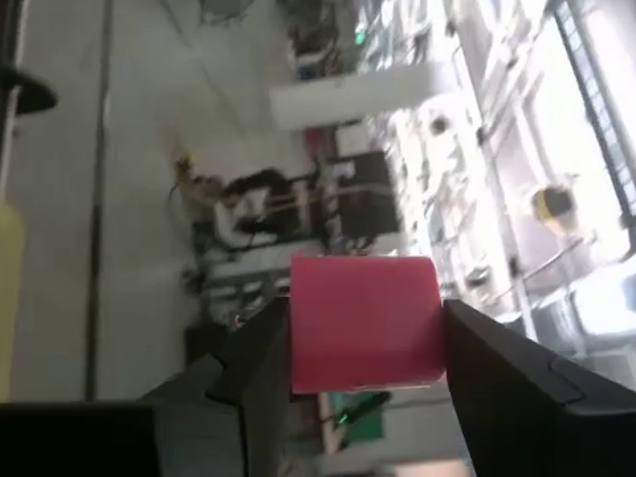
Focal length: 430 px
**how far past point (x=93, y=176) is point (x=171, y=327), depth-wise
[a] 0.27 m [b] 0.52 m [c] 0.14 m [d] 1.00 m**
b

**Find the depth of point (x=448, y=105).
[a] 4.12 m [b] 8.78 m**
a

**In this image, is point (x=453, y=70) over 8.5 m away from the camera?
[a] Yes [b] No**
b

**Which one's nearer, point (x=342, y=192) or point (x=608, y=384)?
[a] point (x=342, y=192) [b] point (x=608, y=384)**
b

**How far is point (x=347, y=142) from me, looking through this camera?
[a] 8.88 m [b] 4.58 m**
b

